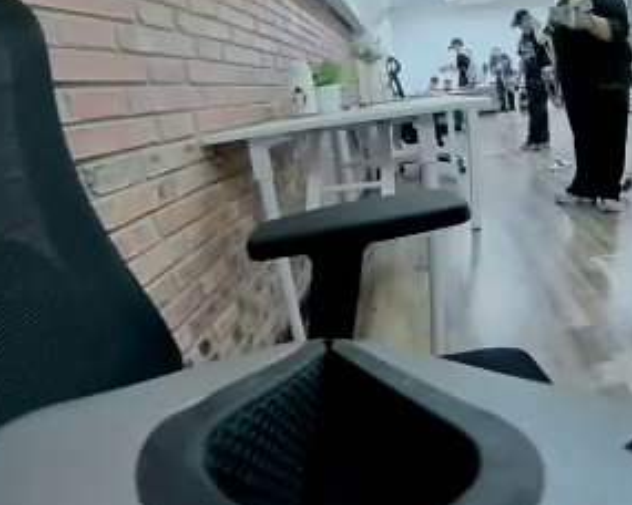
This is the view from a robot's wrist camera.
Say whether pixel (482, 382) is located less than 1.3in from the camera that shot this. no
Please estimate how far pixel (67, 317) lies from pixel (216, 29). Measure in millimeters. About 862mm apart.
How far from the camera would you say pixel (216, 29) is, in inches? 31.0in, roughly.
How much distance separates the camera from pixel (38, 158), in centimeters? The camera is 28.4cm from pixel (38, 158).
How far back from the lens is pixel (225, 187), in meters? Around 0.849m.
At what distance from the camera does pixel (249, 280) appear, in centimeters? 95.1cm from the camera.
